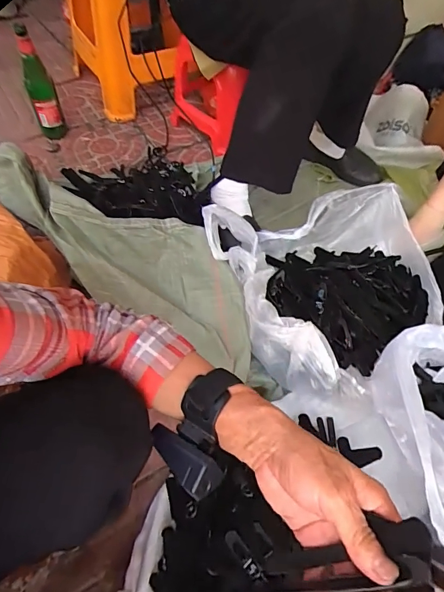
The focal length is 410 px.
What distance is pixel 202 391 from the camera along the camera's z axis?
0.327 meters

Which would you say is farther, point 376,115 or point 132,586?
point 376,115

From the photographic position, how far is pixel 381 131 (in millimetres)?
1081

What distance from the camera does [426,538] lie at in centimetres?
24.2

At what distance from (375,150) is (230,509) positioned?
863 mm

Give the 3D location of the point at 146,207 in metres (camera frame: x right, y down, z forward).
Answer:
(-0.159, -0.185, 0.852)

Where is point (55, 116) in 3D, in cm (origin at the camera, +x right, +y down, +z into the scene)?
(-44.8, -48.3, 109.5)

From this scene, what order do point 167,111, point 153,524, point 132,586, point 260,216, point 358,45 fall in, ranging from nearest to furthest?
1. point 132,586
2. point 153,524
3. point 358,45
4. point 260,216
5. point 167,111

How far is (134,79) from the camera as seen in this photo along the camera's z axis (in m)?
1.160

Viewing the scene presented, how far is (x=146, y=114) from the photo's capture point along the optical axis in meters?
1.210

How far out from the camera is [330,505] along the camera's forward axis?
0.259 metres

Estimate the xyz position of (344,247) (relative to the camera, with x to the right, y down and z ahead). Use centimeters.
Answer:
(25.2, -9.9, 83.7)

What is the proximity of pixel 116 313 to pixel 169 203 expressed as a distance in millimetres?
518

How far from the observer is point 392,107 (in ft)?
3.445

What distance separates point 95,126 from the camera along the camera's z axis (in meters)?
1.209

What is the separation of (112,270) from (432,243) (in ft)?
2.096

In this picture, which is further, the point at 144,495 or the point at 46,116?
the point at 46,116

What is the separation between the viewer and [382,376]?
1.826 ft

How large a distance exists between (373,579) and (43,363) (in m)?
0.277

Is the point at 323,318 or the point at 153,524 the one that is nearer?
the point at 153,524

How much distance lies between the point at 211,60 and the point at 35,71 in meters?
0.466

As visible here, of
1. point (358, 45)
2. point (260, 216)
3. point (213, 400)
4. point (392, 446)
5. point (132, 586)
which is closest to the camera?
point (213, 400)

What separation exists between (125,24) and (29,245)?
710 mm
